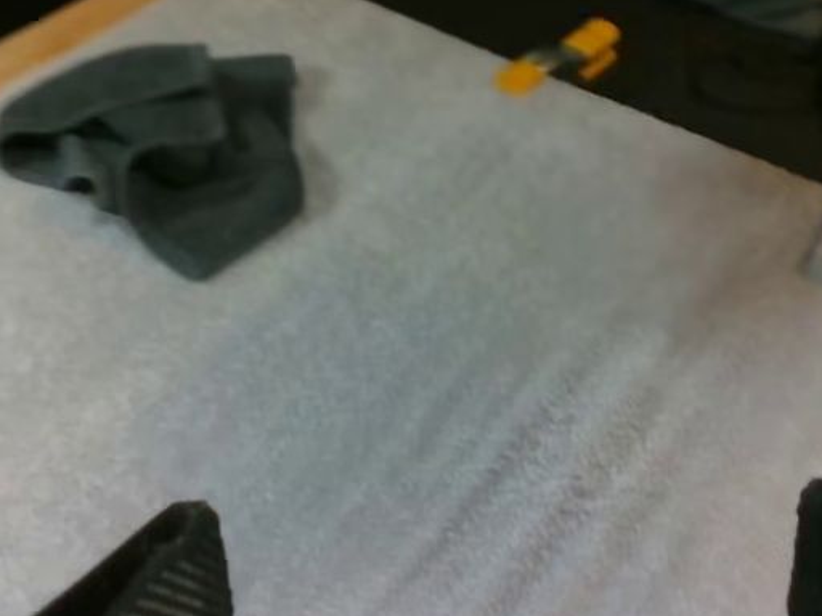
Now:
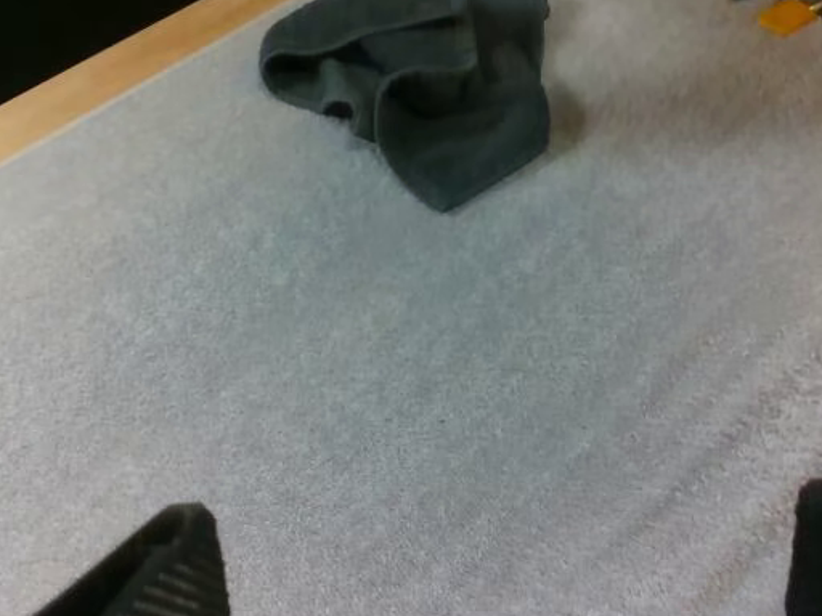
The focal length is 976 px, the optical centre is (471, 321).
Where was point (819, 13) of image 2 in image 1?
[549, 73]
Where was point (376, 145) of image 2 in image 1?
[123, 218]
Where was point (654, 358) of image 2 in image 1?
[419, 405]
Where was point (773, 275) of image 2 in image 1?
[523, 316]
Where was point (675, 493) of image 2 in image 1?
[447, 533]
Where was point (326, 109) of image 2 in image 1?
[67, 185]
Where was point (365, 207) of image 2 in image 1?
[115, 283]
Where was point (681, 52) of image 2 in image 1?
[425, 114]
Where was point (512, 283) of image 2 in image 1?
[275, 345]
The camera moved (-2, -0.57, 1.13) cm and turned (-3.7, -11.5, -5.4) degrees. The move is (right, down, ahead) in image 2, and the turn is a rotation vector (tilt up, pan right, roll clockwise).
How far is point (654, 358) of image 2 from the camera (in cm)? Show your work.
Match in image 1: (419, 405)
Lens distortion: small
Without the rotation = (419, 405) rotated by (3.7, 11.5, 5.4) degrees = (611, 346)
Parallax in x = 611 - 654 = -43 px
Pixels from centre = 611 - 471 = 140 px
Depth = (focal length · move right - pixels from centre · move ahead) / parallax = (976 · (-2) - 140 · 1.13) / (-43) = (-1952 - 158.2) / (-43) = -2110.2 / (-43) = 49.1 cm
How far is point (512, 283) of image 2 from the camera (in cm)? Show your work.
Match in image 1: (275, 345)
Lens distortion: small
Without the rotation = (275, 345) rotated by (3.7, 11.5, 5.4) degrees = (475, 273)
Parallax in x = 475 - 512 = -37 px
Pixels from centre = 475 - 471 = 4 px
Depth = (focal length · move right - pixels from centre · move ahead) / parallax = (976 · (-2) - 4 · 1.13) / (-37) = (-1952 - 4.52) / (-37) = -1956.52 / (-37) = 52.9 cm
